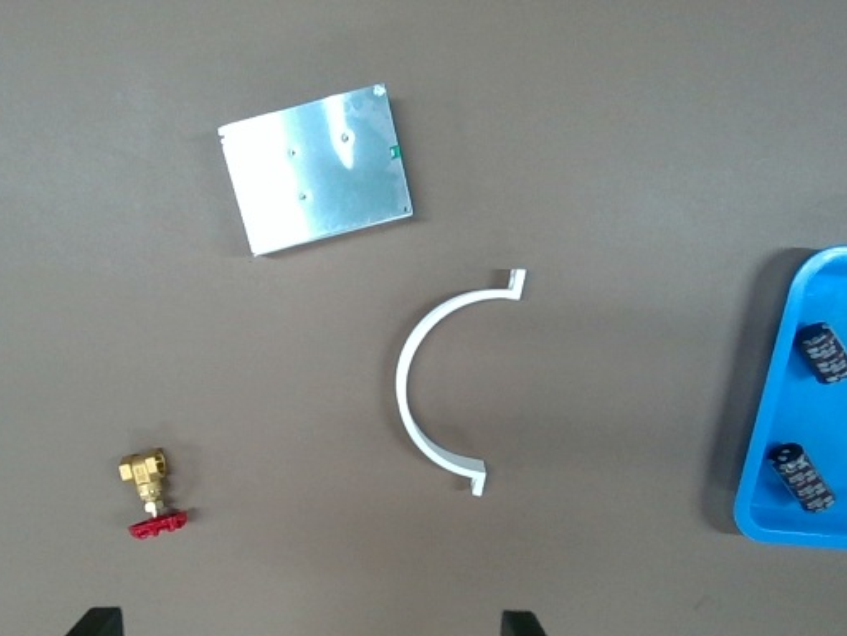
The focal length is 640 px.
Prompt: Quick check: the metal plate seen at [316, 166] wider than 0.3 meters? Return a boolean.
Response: false

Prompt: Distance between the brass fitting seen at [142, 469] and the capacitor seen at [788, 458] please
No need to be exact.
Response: around 0.57 meters

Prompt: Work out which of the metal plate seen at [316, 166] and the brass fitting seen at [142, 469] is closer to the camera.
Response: the metal plate

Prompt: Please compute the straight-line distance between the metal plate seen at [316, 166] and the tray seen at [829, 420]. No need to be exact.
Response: around 0.51 meters

